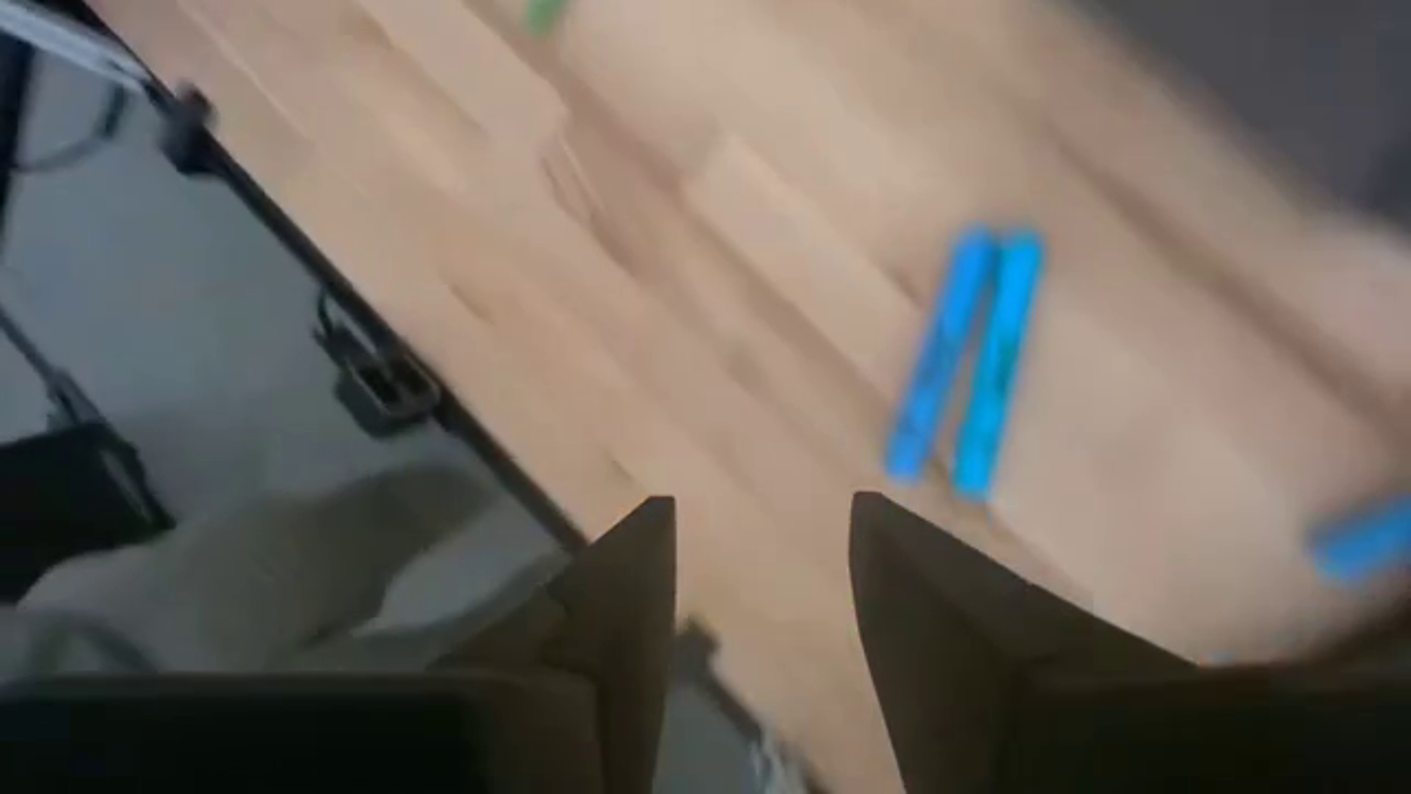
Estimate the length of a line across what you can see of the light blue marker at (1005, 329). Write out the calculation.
True span: about 12.2 cm
Opposite edges: (968, 497), (1027, 233)
Span in the image = sqrt((1027 - 968)^2 + (497 - 233)^2) = 271 px
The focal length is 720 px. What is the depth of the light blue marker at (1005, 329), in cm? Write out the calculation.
Depth = focal length * true span / span in the image = 720 * 12.2 / 271 = 32.4 cm
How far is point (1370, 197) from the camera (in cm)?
26.6
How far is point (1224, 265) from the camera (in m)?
0.289
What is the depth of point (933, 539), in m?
0.087
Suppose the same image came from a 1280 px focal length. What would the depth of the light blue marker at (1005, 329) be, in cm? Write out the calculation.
Depth = focal length * true span / span in the image = 1280 * 12.2 / 271 = 57.6 cm
